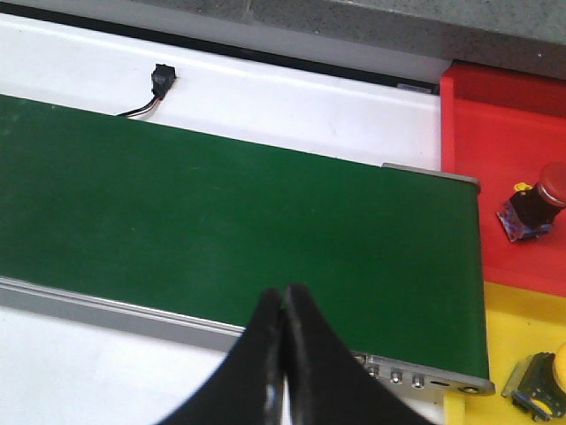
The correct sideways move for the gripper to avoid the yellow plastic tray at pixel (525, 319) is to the left.
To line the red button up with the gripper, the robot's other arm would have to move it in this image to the left.
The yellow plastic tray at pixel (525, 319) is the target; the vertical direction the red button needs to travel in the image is down.
